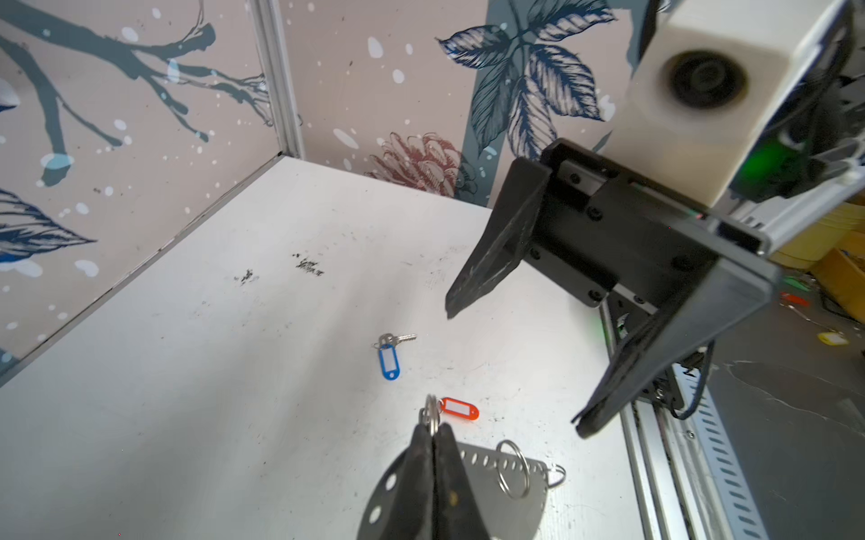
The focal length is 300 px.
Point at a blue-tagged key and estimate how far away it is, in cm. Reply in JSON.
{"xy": [389, 340], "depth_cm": 42.9}
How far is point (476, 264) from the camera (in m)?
0.139
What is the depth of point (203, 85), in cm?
52.9
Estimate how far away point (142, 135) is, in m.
0.458
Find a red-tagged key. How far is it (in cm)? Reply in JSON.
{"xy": [454, 407], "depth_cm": 37.5}
